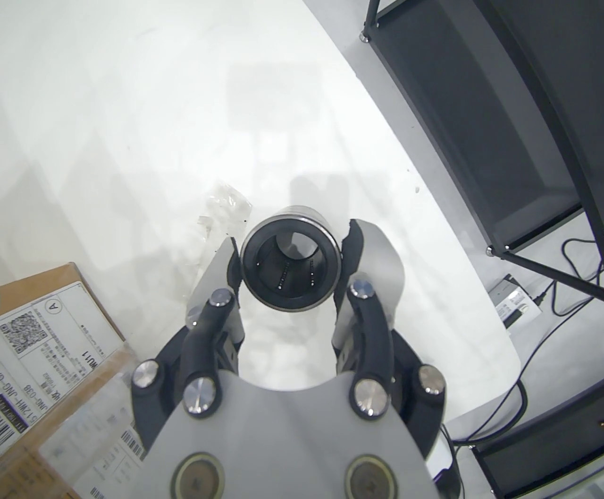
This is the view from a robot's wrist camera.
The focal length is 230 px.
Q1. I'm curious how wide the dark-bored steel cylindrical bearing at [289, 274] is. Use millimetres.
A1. About 48 mm.

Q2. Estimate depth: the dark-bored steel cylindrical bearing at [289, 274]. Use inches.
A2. About 5.0 in.

